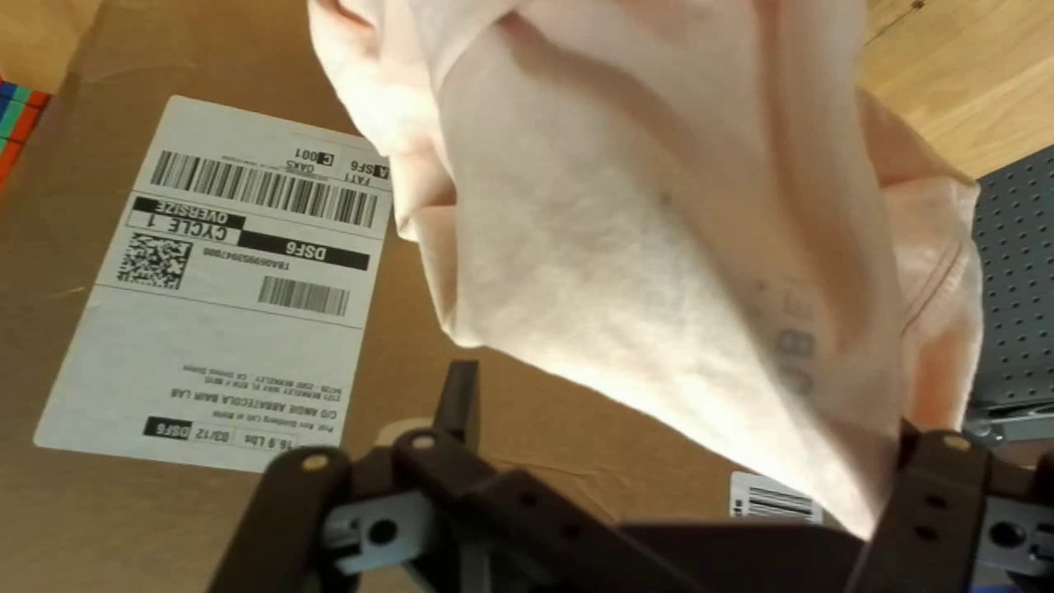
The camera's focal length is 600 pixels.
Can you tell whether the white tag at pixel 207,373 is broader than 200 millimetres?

No.

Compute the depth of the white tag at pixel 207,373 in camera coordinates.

About 231 millimetres.

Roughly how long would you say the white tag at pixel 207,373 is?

About 150 millimetres.

